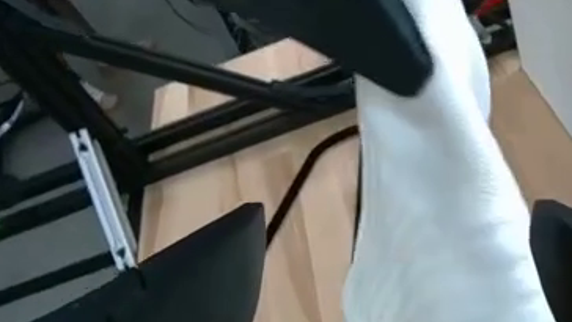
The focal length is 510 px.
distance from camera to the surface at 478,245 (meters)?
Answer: 0.121 m.
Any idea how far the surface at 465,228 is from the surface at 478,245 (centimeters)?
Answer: 0.5 cm.
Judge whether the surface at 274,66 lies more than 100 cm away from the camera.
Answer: No.
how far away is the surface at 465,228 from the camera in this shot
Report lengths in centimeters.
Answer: 12.3 cm.
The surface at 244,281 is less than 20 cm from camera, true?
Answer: Yes.
